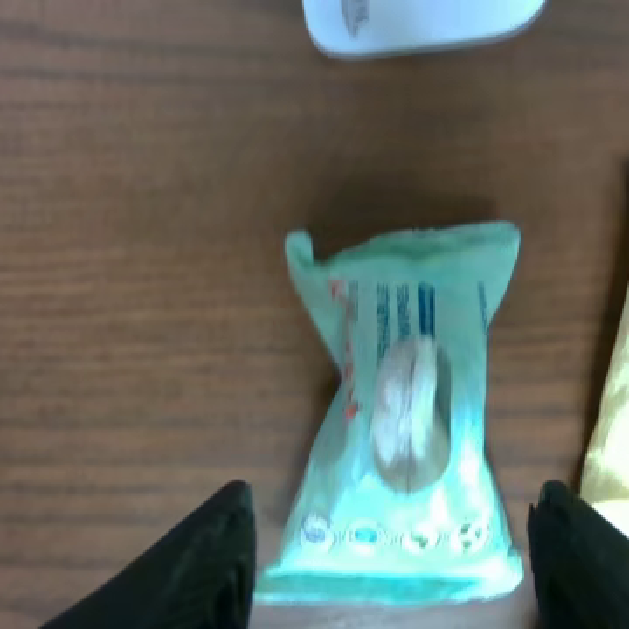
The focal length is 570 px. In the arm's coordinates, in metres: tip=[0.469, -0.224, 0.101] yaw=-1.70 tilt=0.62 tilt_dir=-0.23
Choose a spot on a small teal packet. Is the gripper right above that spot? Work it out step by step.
Small teal packet: pixel (402, 420)
Spot straight below the gripper: (369, 473)
Error right in the image ≈ 0.009 m
Error up in the image ≈ 0.014 m
Image right, in the arm's axes = (cos(yaw), sin(yaw)) = (cos(-1.70), sin(-1.70)) = (-0.129, -0.992)
Image up, in the arm's axes = (-sin(yaw), cos(yaw)) = (0.992, -0.129)
Move = error right * image right + error up * image up = 0.009 * (-0.129, -0.992) + 0.014 * (0.992, -0.129) = (0.013, -0.011) m
New position = tip + move = (0.469, -0.224) + (0.013, -0.011) = (0.482, -0.235) m
Length of the move = sqrt(0.013^2 + (-0.011)^2) = 0.017 m
Lined up (within 0.02 m)? 0.017 < 0.02, so yes
